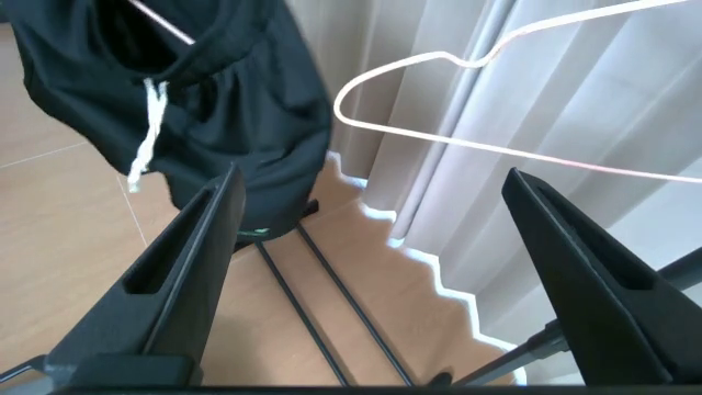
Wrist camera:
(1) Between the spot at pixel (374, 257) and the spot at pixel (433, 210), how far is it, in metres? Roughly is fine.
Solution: 0.32 m
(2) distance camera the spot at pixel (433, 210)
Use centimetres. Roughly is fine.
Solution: 110 cm
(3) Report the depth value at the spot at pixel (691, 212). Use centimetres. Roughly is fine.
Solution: 58 cm
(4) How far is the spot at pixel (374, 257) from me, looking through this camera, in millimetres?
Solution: 1311 mm
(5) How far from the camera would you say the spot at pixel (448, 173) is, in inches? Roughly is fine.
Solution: 39 in
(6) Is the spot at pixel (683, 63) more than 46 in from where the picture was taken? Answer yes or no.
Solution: No
